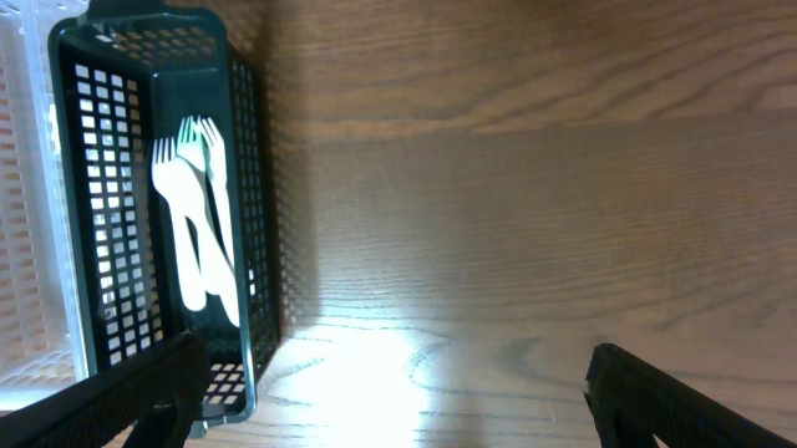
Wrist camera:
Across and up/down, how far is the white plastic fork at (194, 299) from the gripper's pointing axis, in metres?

left 0.18m, down 0.15m

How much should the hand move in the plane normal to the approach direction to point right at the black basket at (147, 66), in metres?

left 0.21m, up 0.05m

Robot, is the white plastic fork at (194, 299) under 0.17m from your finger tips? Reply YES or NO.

NO

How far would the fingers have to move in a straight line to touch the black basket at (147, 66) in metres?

0.36m

